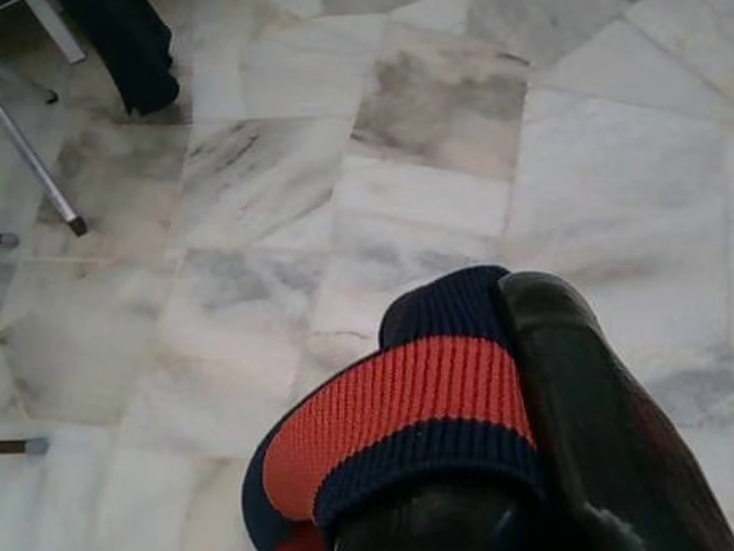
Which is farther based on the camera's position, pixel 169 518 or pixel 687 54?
pixel 687 54

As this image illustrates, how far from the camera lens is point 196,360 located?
100.3 cm

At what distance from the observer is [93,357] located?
3.446ft

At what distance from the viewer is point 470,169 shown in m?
1.09

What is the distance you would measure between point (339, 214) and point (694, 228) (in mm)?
557

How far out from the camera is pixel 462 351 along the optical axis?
0.209 feet

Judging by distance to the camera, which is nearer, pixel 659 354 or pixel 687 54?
pixel 659 354

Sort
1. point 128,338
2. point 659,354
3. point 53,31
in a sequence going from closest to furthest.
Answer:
point 659,354 < point 128,338 < point 53,31

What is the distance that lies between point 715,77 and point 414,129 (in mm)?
517

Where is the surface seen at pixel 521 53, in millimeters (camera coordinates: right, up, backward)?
(291, 417, -1214)

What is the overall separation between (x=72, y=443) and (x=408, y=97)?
823 mm

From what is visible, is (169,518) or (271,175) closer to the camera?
(169,518)

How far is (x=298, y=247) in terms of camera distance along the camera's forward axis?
3.548ft

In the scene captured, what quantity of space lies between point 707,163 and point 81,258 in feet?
3.53

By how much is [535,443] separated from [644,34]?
1301 mm

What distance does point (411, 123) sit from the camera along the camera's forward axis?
117.9 centimetres

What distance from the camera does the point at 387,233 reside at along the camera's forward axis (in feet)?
3.46

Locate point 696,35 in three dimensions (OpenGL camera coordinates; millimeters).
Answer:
(589, 427, -1141)

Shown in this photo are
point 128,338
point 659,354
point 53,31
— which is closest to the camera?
point 659,354

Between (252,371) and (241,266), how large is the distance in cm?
19.9

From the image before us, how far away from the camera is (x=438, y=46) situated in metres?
1.27

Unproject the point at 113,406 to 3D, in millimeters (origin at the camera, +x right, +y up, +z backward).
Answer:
(-390, -203, -992)

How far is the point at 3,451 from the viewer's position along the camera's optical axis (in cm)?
93.7
